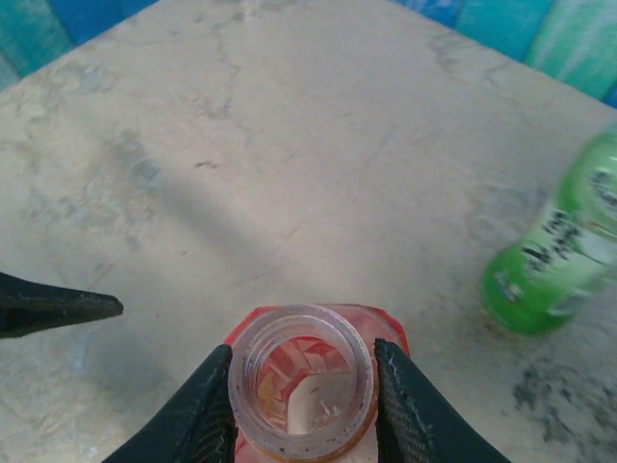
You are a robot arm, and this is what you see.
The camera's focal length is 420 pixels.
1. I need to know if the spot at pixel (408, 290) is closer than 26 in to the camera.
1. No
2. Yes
2
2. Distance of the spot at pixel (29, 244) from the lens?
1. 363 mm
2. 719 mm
1
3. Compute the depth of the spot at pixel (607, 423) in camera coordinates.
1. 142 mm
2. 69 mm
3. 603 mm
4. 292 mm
4
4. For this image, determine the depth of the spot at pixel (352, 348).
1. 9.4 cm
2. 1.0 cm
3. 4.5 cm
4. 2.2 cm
1
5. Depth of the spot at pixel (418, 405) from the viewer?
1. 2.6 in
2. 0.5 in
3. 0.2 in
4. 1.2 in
1
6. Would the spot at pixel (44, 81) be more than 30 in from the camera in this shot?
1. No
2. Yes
1
